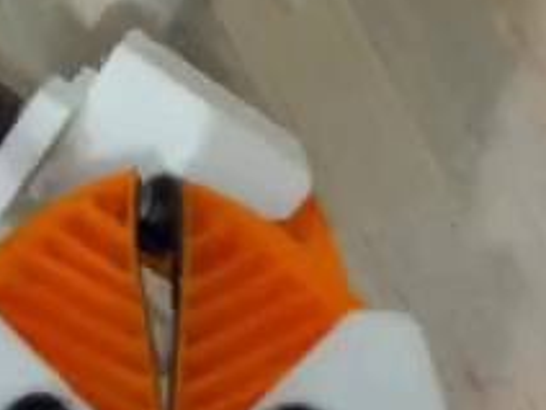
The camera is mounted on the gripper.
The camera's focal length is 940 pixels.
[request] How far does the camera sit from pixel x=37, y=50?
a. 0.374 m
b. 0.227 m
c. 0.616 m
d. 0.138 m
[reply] a
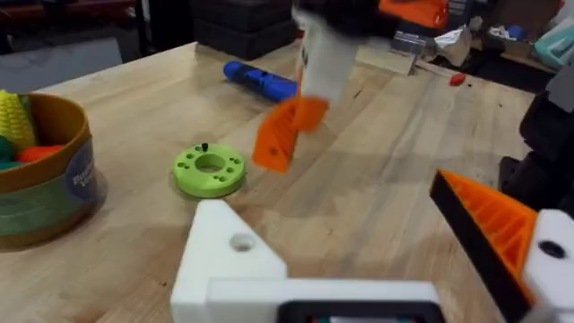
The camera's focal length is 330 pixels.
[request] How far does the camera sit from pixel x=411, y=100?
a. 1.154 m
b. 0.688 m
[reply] b
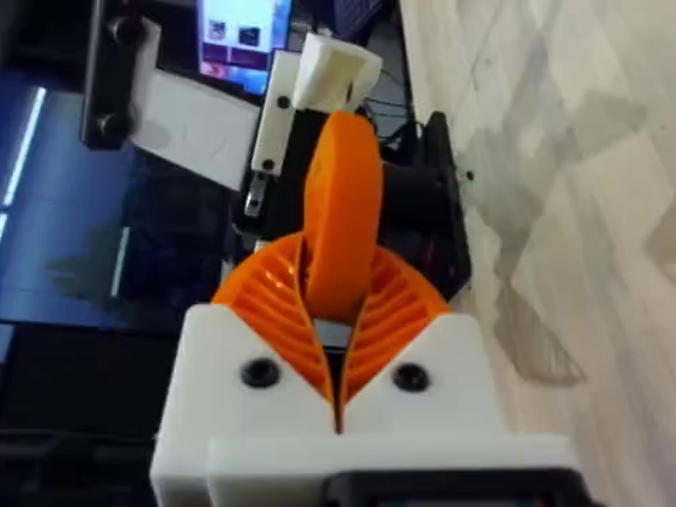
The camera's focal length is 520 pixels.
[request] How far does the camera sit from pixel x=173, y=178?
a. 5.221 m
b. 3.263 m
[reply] b
